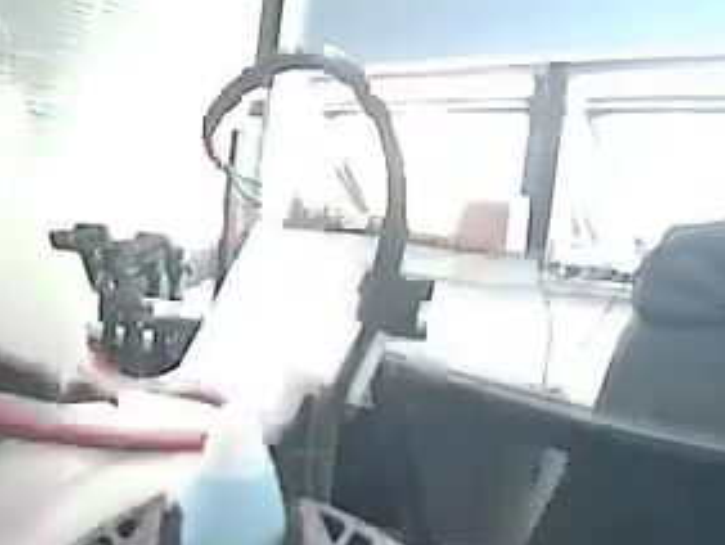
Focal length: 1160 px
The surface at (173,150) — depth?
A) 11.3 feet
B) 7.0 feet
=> A)
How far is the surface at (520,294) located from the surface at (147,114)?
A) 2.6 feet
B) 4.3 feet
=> B)
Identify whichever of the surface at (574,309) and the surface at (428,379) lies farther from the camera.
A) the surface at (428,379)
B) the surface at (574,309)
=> B)
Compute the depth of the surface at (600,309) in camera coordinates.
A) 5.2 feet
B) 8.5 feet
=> B)
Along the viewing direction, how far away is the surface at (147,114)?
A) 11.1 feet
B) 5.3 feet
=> A)
